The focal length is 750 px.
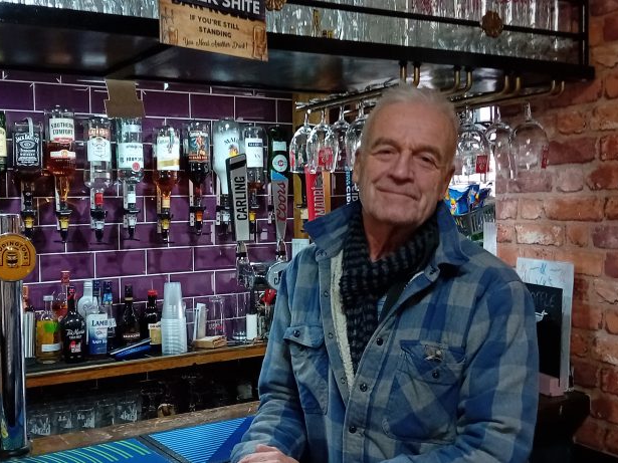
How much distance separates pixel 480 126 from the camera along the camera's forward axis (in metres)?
2.55

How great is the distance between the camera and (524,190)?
276cm

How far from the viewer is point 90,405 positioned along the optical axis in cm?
232

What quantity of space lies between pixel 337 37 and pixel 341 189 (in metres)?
2.38

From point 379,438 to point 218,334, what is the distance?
2.82 metres

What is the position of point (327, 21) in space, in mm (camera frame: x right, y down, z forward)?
(52, -617, 2200)

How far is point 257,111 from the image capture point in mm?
4462

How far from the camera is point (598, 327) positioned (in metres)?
2.50

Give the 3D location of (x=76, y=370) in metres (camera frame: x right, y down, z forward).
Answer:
(-1.06, 0.63, 3.36)

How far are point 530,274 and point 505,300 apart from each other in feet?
4.42

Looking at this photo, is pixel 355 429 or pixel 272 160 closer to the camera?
pixel 355 429

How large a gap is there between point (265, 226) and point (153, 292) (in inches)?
36.7

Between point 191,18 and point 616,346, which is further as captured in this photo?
point 616,346

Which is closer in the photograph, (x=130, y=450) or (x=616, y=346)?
(x=130, y=450)

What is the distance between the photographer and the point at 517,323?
1415mm

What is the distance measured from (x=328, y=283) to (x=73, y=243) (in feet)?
8.66

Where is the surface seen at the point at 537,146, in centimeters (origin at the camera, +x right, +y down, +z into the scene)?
(72, -27, 242)

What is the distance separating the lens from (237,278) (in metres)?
4.38

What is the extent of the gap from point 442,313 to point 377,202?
26 cm

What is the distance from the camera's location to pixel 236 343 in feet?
13.0

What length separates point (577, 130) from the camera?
255 centimetres

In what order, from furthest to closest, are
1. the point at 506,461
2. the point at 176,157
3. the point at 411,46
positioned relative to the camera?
the point at 176,157
the point at 411,46
the point at 506,461

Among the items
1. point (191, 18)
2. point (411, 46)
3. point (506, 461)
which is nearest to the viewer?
point (506, 461)
